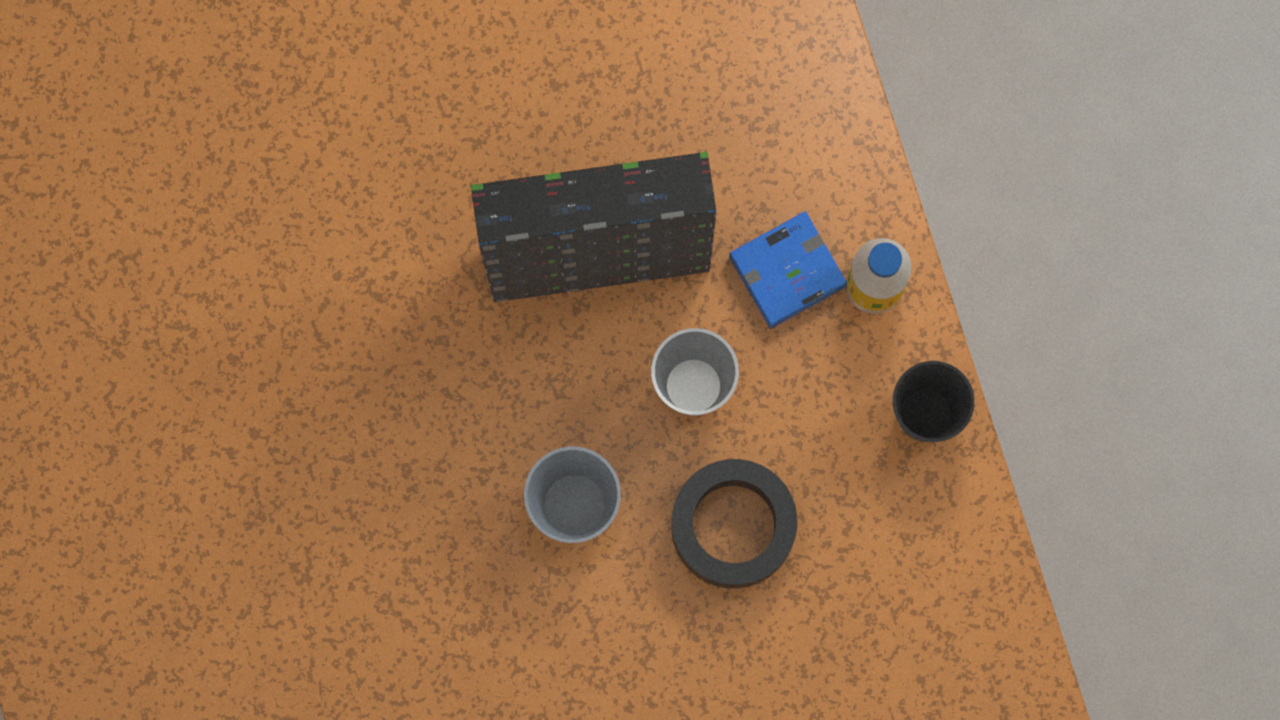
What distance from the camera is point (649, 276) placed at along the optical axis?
303.1 centimetres

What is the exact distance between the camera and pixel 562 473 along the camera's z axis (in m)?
3.008

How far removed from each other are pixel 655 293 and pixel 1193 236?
96.5 centimetres

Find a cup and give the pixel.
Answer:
(695, 371)

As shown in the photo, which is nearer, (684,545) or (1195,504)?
(684,545)

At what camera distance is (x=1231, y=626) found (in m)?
3.712

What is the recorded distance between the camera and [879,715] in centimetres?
299.1

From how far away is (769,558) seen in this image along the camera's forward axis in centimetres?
296.5

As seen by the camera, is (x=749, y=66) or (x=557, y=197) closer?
(x=557, y=197)

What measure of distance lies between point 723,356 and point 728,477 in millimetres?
111

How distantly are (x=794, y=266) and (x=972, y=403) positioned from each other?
21.6cm

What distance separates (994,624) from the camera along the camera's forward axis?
300.4 cm

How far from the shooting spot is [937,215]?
3.785 metres

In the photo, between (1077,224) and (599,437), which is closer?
(599,437)

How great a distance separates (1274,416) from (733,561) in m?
0.984

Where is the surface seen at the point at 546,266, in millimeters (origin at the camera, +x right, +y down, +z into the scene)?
(-83, -83, 2908)

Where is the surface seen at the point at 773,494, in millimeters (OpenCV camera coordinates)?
(122, 123, 2974)

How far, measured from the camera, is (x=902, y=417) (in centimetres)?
302.9
